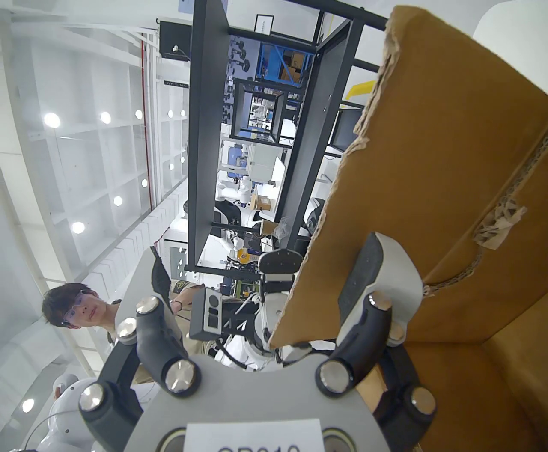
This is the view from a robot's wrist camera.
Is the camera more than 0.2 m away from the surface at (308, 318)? No.
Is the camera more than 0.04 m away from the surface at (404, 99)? Yes.
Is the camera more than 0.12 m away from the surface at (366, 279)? No.
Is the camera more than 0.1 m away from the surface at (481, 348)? Yes.
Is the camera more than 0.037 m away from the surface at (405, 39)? Yes.
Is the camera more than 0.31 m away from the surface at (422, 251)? No.
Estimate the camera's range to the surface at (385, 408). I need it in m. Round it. About 0.06 m.
